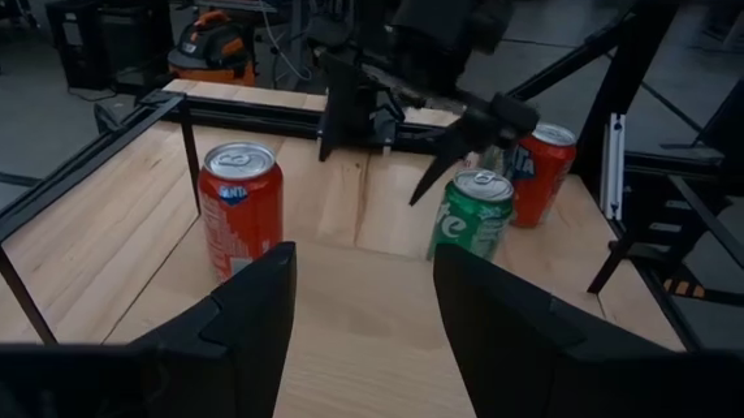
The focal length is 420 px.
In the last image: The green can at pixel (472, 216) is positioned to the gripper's right.
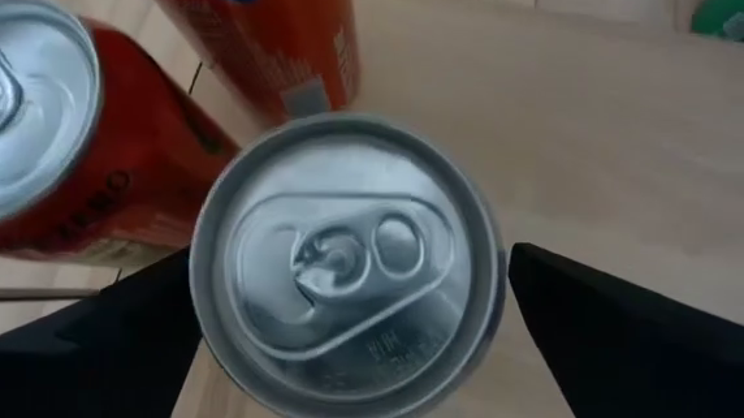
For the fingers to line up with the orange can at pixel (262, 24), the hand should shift 29 mm to the left.
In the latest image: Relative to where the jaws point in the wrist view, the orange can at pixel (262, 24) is 59 mm up.
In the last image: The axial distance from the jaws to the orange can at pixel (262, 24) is 29 mm.
